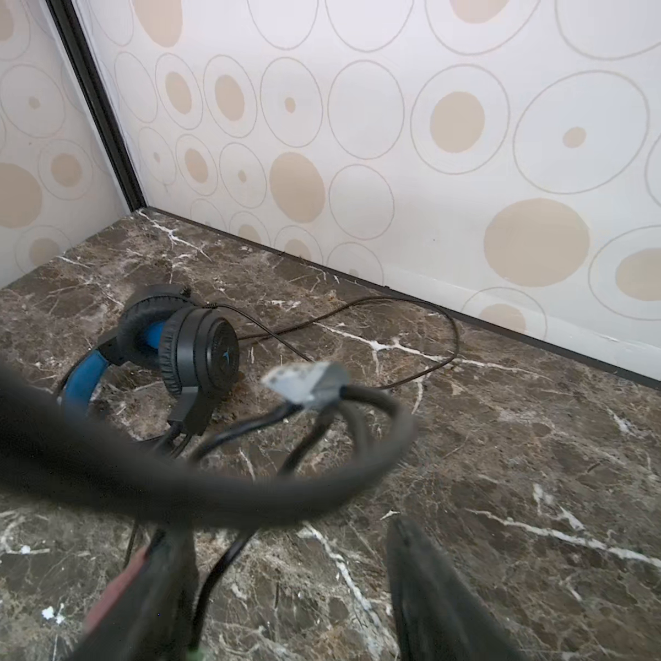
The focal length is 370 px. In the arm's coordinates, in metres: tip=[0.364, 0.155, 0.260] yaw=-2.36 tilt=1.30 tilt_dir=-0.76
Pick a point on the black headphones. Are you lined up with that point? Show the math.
Black headphones: at (177, 348)
Where the gripper would land if lowered straight down: below the picture
Error right in the picture ≈ -0.127 m
Error up in the picture ≈ 0.227 m
Picture right, in the arm's axes = (cos(yaw), sin(yaw)) = (cos(-2.36), sin(-2.36)) = (-0.710, -0.704)
Picture up, in the arm's axes = (-sin(yaw), cos(yaw)) = (0.704, -0.710)
Move = error right · picture right + error up · picture up = -0.127 · (-0.710, -0.704) + 0.227 · (0.704, -0.710) = (0.250, -0.072) m
Goal = tip + move = (0.364, 0.155) + (0.250, -0.072) = (0.614, 0.083) m
Length of the move = √(0.250² + (-0.072)²) = 0.260 m
Lined up (within 0.02 m)? 0.260 ≥ 0.02, so no
